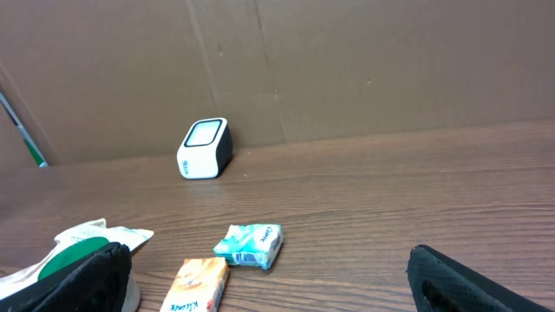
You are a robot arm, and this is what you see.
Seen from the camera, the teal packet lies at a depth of 32.4 centimeters.
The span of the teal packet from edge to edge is 4.9 centimeters.
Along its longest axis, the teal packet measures 7.8 centimeters.
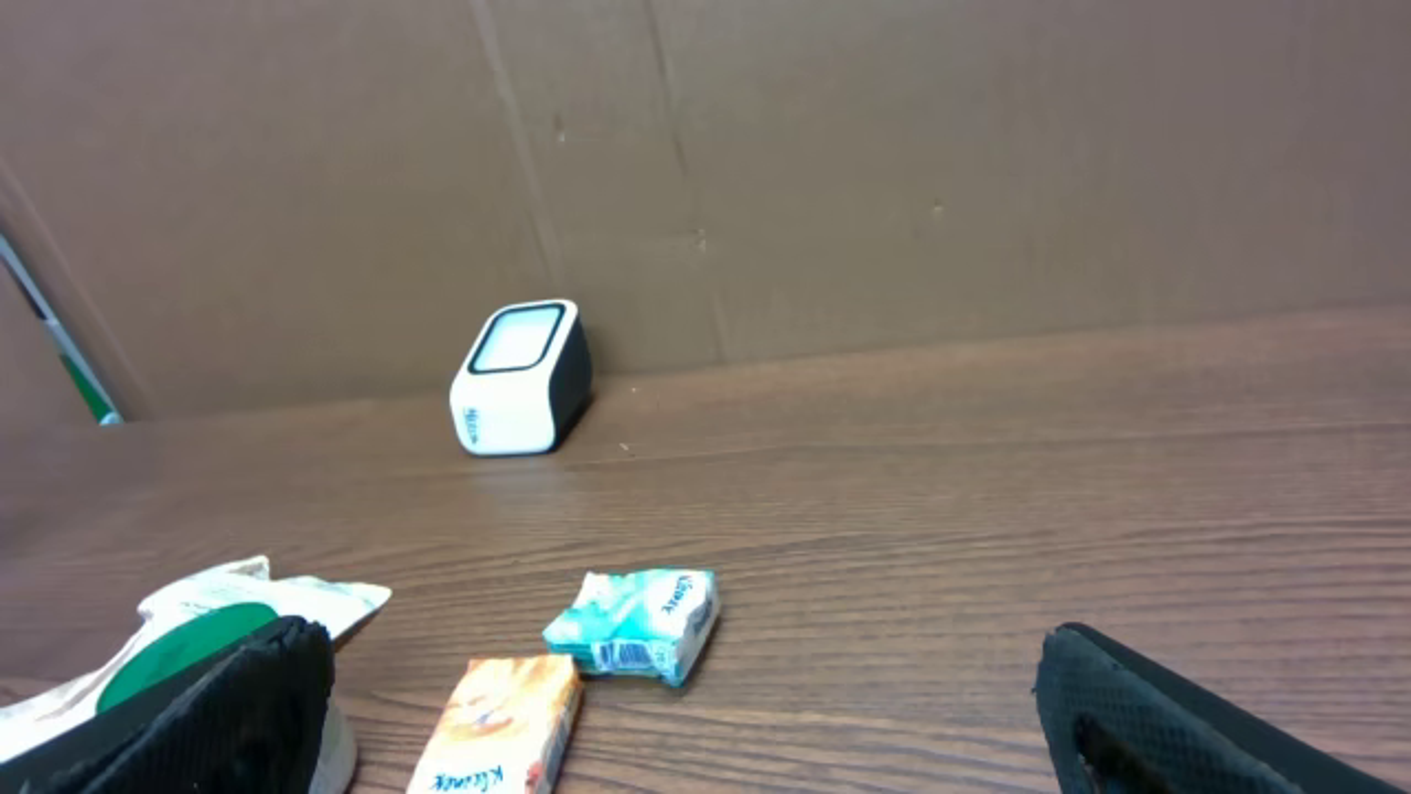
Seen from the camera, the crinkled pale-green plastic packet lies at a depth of 32.6 centimeters.
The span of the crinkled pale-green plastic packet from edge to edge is 6.9 centimeters.
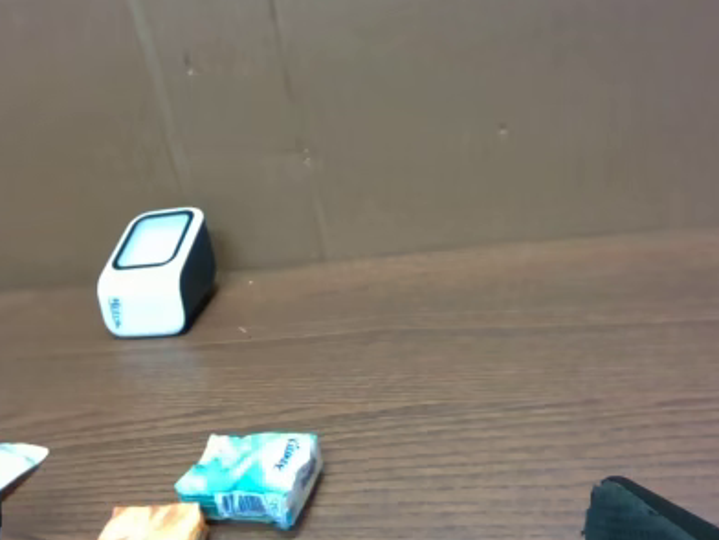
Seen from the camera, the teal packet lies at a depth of 32.4 centimeters.
